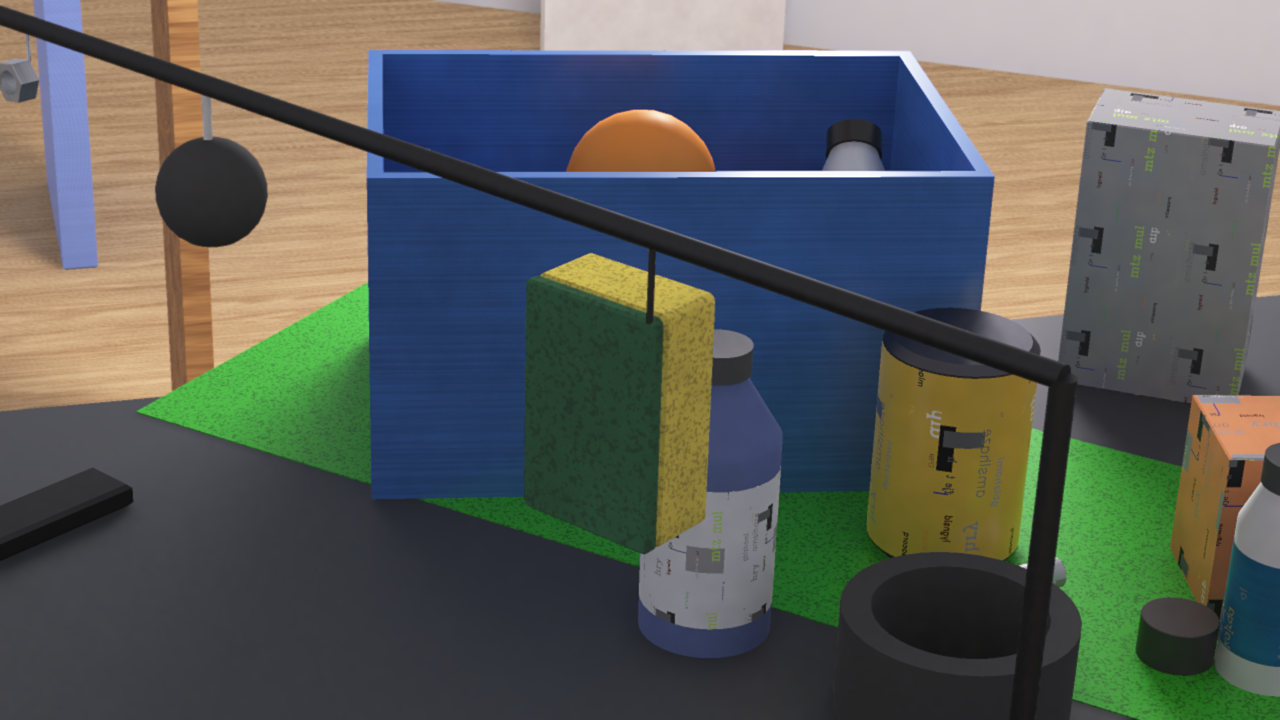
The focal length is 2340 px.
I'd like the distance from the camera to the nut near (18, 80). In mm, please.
949
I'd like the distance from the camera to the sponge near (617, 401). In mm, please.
792
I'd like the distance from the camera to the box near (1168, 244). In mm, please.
1266
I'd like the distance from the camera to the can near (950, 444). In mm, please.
1082
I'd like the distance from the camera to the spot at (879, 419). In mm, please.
1110
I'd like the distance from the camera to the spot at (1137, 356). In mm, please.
1297
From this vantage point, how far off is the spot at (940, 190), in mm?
1124
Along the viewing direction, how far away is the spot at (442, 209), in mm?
1103
